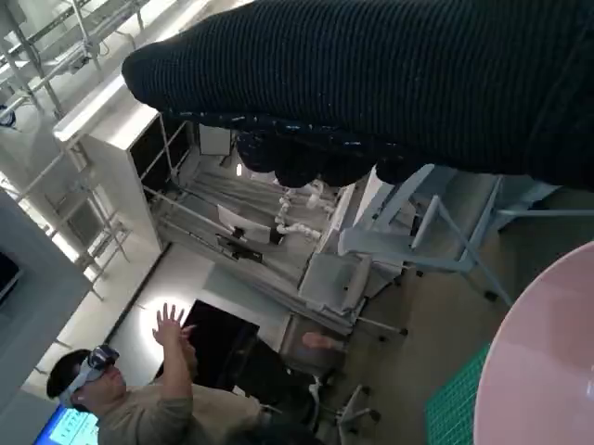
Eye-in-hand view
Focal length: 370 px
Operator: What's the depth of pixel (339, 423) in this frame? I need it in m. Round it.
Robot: Its depth is about 2.88 meters.
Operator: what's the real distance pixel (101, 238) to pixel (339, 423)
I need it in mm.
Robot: Approximately 3091 millimeters.
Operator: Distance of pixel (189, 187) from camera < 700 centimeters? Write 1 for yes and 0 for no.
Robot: 1
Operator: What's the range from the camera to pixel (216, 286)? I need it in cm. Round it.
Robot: The depth is 432 centimeters.
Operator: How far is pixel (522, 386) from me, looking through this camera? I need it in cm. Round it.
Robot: 27 centimeters or so.
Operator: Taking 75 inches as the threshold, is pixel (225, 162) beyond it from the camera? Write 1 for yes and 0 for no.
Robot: 1
